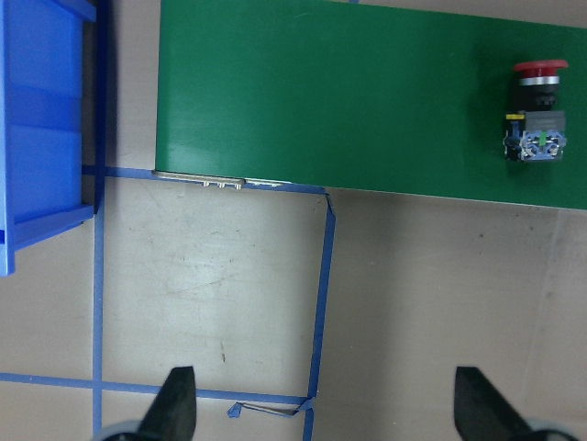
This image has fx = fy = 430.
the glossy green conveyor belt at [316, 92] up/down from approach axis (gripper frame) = 144 millimetres up
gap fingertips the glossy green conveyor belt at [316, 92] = 261 millimetres
